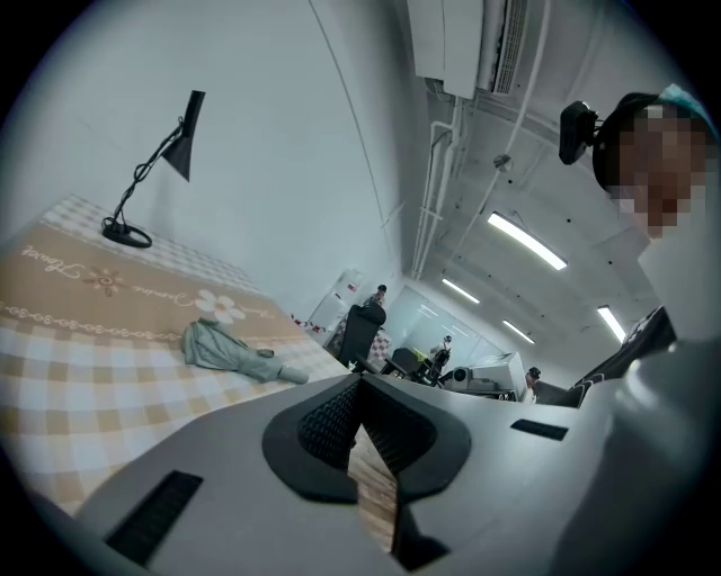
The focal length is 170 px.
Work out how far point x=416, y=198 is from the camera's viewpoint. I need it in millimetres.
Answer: 2816
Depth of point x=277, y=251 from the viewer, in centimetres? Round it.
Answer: 120
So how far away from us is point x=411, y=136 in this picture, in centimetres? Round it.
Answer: 164
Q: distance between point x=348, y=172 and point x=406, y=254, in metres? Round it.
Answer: 3.28
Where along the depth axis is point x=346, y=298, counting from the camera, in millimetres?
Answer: 2216
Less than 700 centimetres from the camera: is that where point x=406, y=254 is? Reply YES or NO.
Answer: YES
